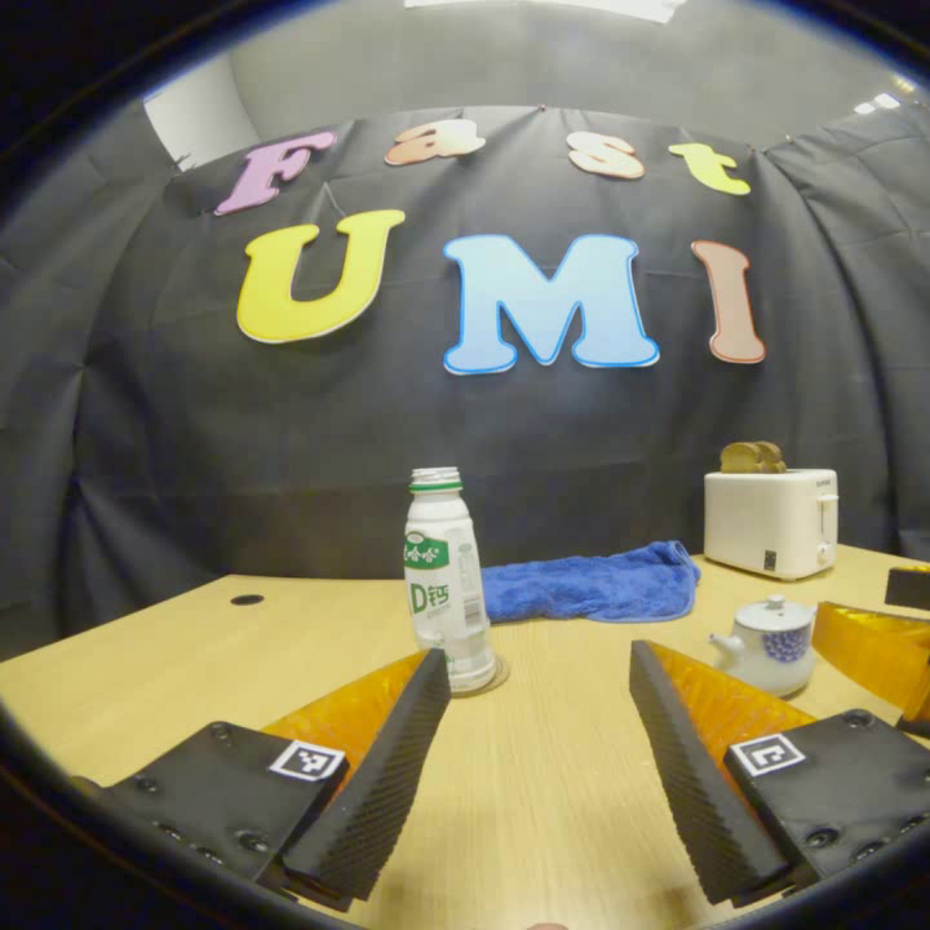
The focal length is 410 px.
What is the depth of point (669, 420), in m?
0.72
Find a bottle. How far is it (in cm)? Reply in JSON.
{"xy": [438, 547], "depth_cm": 28.6}
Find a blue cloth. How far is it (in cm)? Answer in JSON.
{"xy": [633, 585], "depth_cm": 51.6}
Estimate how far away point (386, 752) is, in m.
0.07
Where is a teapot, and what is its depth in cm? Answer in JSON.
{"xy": [765, 654], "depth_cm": 22.7}
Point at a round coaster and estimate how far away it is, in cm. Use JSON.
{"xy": [501, 667], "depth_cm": 34.9}
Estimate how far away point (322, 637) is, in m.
0.41
